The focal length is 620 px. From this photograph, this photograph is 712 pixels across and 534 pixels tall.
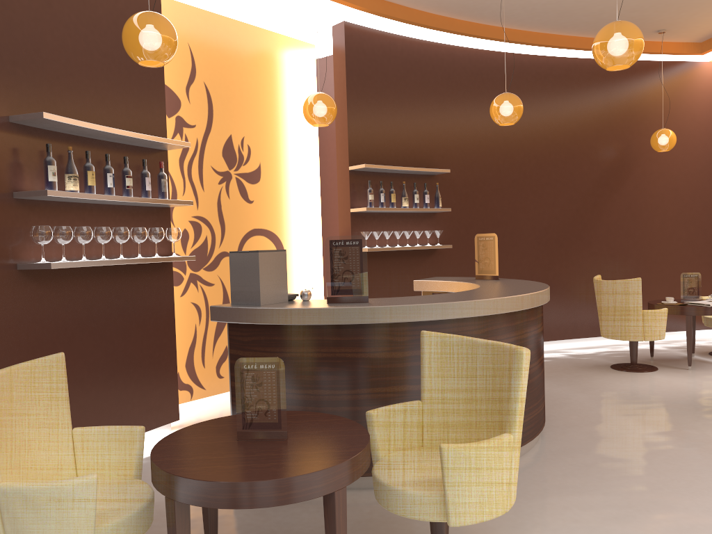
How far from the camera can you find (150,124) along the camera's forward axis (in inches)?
185

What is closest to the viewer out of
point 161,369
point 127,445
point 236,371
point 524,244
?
point 236,371

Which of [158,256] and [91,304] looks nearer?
[91,304]

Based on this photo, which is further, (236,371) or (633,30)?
(633,30)

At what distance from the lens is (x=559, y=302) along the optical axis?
8105 mm

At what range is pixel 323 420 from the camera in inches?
109

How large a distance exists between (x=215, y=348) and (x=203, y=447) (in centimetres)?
379

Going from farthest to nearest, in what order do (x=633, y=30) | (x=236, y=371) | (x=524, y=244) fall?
(x=524, y=244), (x=633, y=30), (x=236, y=371)

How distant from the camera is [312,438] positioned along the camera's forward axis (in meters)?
2.51

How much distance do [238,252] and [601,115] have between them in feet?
20.3

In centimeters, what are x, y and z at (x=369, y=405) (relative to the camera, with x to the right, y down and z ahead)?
(8, 81, 362)

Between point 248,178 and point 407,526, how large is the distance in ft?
13.9

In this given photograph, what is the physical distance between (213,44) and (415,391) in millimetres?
4234

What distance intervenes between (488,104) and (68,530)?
6.77 metres

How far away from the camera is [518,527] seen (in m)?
3.13

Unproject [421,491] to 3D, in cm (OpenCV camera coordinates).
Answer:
(26, 90, 247)

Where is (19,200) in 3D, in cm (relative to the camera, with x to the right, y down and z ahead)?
(-200, -40, 367)

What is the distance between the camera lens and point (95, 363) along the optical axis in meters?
4.22

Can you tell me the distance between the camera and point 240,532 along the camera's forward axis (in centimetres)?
317

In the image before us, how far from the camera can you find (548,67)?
7.96 m

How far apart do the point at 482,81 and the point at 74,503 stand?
6.77m

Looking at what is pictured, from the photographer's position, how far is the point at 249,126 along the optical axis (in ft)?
21.2

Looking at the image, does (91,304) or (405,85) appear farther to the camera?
(405,85)
